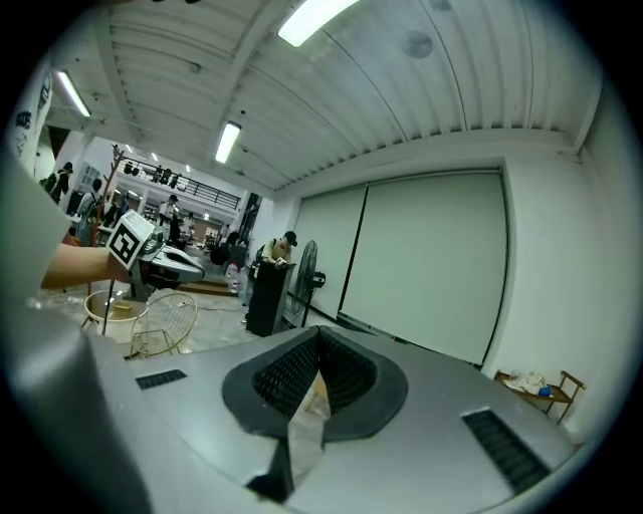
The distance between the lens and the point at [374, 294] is 1742mm.
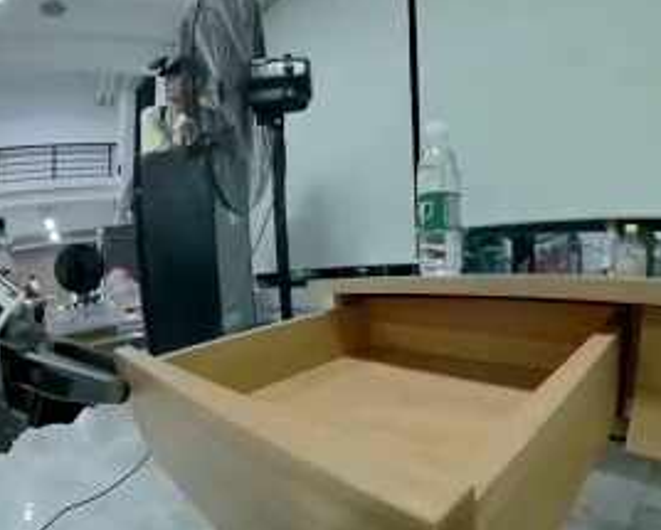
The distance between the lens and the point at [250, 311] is 1859mm.
